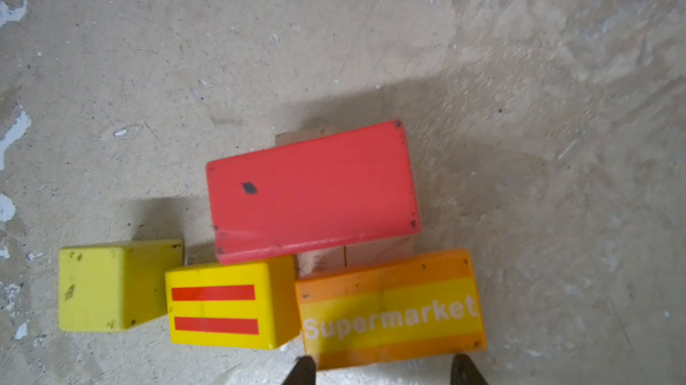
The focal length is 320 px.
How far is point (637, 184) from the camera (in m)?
0.11
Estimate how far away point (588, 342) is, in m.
0.12
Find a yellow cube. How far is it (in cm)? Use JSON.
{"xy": [111, 287], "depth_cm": 11.5}
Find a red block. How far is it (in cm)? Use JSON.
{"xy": [315, 189], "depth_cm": 8.7}
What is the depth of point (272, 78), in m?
0.14
